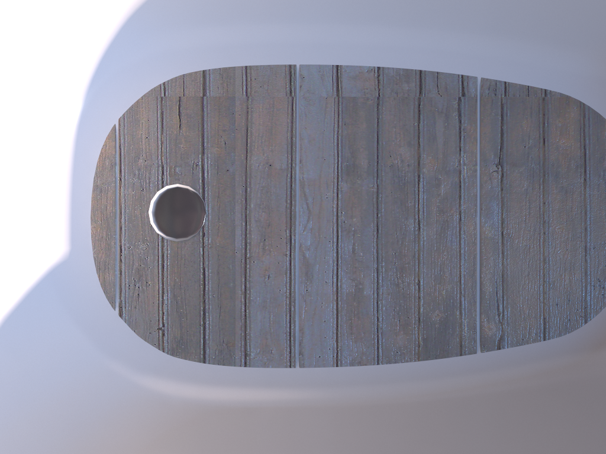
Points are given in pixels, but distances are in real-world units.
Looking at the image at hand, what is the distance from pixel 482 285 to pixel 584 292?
0.72 ft

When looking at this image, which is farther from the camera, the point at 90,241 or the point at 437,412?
the point at 90,241

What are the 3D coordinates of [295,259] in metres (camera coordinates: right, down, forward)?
(-0.02, 0.07, 1.13)

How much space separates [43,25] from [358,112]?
629 millimetres

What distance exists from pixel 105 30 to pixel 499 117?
830 mm

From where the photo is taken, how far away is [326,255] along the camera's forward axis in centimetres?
113

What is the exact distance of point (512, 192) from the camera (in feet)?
3.71

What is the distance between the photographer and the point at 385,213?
1.13 meters

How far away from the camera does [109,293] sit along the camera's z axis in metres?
1.13

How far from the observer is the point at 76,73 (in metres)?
1.05

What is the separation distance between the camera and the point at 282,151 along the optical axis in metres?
1.13

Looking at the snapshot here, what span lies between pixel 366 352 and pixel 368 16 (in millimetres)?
699

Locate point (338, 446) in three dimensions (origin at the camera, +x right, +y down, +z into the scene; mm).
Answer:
(67, 412, 985)

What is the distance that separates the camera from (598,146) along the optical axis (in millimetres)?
1130

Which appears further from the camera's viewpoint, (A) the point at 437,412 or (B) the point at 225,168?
(B) the point at 225,168

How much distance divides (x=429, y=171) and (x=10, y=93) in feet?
2.77

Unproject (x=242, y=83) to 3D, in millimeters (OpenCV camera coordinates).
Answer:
(-129, -310, 1130)

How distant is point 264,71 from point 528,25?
542 millimetres

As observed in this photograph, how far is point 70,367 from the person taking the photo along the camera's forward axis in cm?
104

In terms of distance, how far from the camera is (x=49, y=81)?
1032 millimetres
